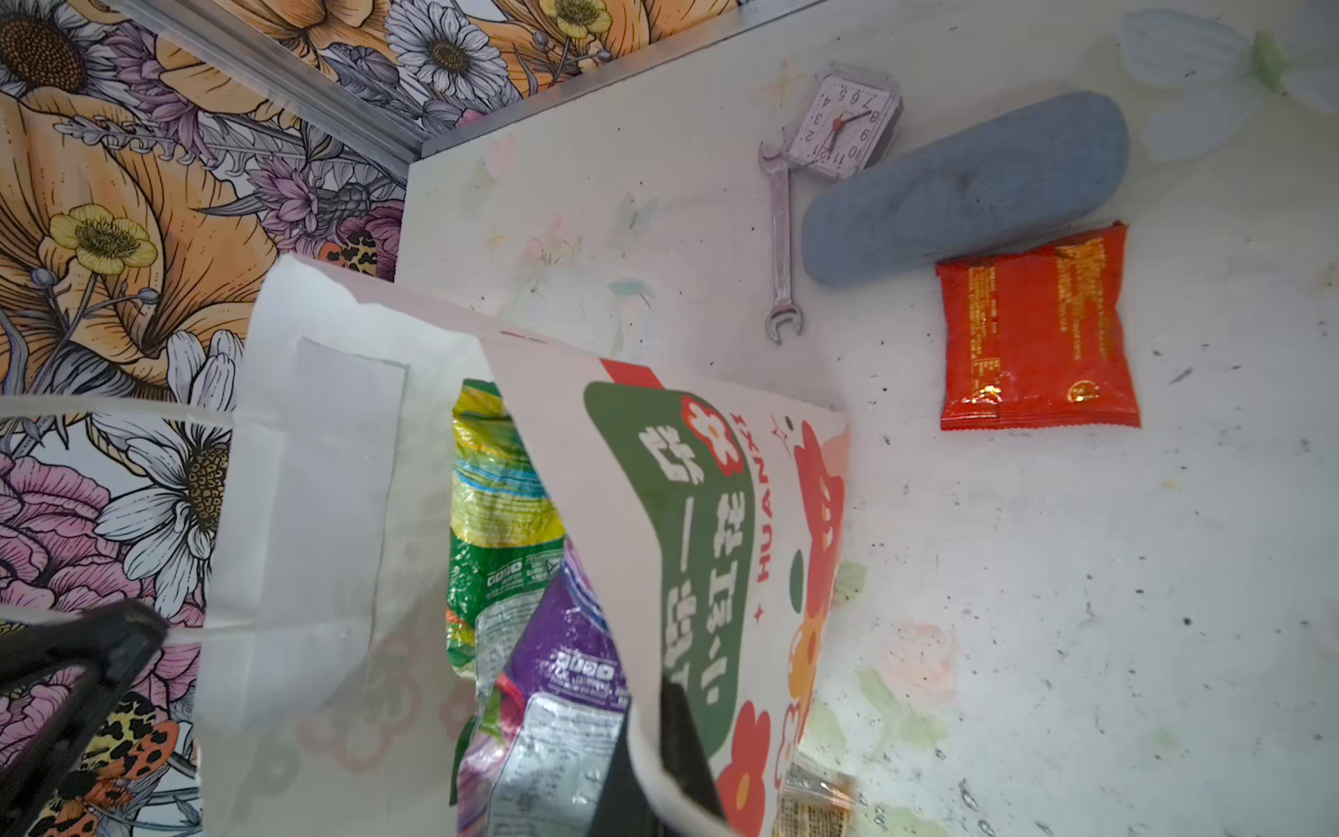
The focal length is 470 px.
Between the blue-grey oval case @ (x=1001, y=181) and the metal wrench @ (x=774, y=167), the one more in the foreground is the blue-grey oval case.
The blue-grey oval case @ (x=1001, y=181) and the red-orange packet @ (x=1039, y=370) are 9.7 centimetres apart.
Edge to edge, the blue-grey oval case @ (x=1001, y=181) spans 6.3 centimetres.
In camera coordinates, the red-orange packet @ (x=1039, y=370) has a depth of 25.1 centimetres.
